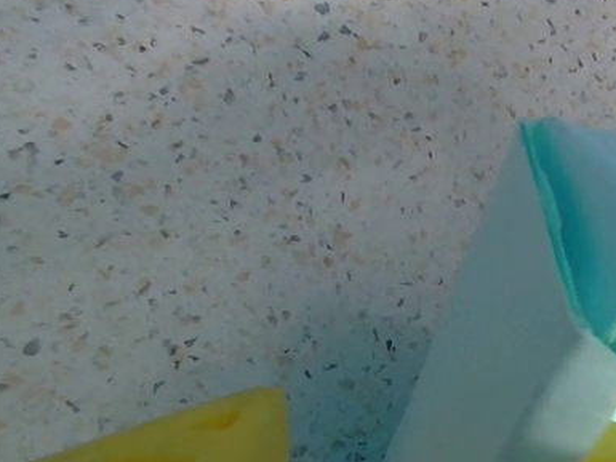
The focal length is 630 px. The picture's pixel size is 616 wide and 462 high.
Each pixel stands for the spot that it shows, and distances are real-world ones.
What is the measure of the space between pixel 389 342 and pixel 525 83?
87 millimetres

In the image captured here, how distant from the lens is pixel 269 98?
16.0cm

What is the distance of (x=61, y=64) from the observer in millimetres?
153

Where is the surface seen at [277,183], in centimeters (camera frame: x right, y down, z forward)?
(-0.7, -1.2, 15.4)

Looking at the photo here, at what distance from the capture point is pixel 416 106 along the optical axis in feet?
0.55

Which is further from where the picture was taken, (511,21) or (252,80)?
(511,21)

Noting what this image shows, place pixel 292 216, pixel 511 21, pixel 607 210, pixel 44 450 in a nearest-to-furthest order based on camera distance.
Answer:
pixel 607 210 < pixel 44 450 < pixel 292 216 < pixel 511 21

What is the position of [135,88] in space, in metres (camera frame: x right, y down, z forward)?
(-0.042, -0.035, 0.154)

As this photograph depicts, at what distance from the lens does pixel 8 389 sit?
13.3cm

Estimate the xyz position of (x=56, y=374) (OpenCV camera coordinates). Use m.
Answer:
(-0.051, 0.029, 0.135)

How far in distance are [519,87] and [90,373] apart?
0.13 m

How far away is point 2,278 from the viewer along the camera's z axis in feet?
0.45

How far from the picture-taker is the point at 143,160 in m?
0.15

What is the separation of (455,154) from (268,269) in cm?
6.0

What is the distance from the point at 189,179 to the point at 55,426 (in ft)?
0.19

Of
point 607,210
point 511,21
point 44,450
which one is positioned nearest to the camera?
point 607,210

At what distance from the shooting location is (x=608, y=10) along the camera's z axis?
0.624 ft

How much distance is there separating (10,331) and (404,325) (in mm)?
85

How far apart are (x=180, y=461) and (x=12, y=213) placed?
9.0 centimetres

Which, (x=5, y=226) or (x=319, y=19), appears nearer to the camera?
(x=5, y=226)

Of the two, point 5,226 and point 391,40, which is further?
point 391,40

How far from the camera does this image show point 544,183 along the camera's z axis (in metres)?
0.07

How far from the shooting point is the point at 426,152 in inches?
6.46
